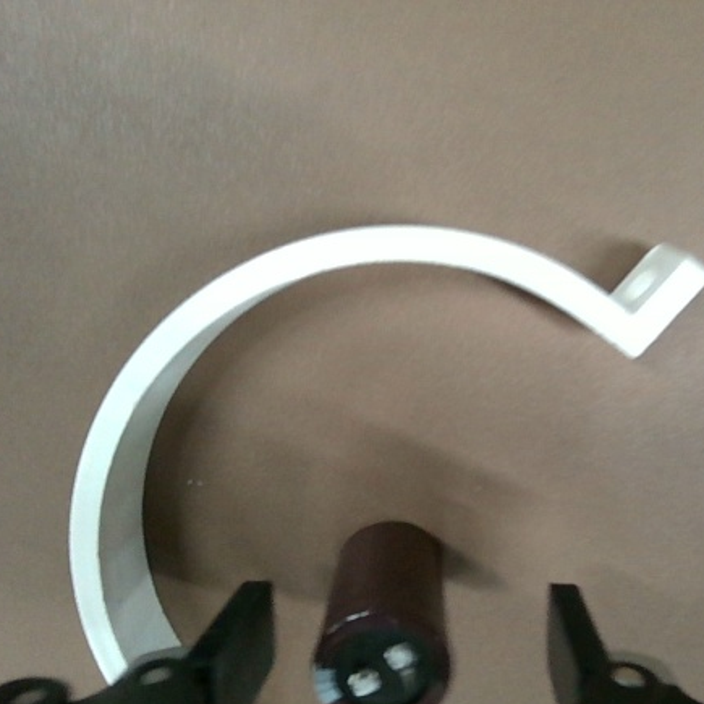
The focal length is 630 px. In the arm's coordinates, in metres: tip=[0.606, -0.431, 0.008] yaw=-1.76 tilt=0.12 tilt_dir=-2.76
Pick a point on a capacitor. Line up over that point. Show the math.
Capacitor: pixel (384, 654)
Spot straight below the gripper: (409, 632)
Offset right in the picture ~ -0.005 m
Offset up in the picture ~ 0.016 m, after correcting for the viewing angle (in raw pixels, the point is below the landing spot)
Picture right, in the arm's axes = (cos(yaw), sin(yaw)) = (cos(-1.76), sin(-1.76)) = (-0.188, -0.982)
Picture up, in the arm's axes = (-sin(yaw), cos(yaw)) = (0.982, -0.188)
Move = offset right * picture right + offset up * picture up = -0.005 * (-0.188, -0.982) + 0.016 * (0.982, -0.188) = (0.017, 0.002) m
Target = tip + move = (0.606, -0.431) + (0.017, 0.002) = (0.623, -0.429) m
Length of the move = sqrt(0.017**2 + 0.002**2) = 0.017 m
Lined up before the move (within 0.02 m)? 0.017 < 0.02, so yes
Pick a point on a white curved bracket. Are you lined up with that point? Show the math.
White curved bracket: pixel (125, 622)
Spot straight below the gripper: (409, 632)
Offset right in the picture ~ -0.069 m
Offset up in the picture ~ 0.010 m
Picture right, in the arm's axes = (cos(yaw), sin(yaw)) = (cos(-1.76), sin(-1.76)) = (-0.188, -0.982)
Picture up, in the arm's axes = (-sin(yaw), cos(yaw)) = (0.982, -0.188)
Move = offset right * picture right + offset up * picture up = -0.069 * (-0.188, -0.982) + 0.010 * (0.982, -0.188) = (0.023, 0.066) m
Target = tip + move = (0.606, -0.431) + (0.023, 0.066) = (0.629, -0.365) m
Length of the move = sqrt(0.023**2 + 0.066**2) = 0.070 m
Lined up (within 0.02 m)? 0.070 >= 0.02, so no
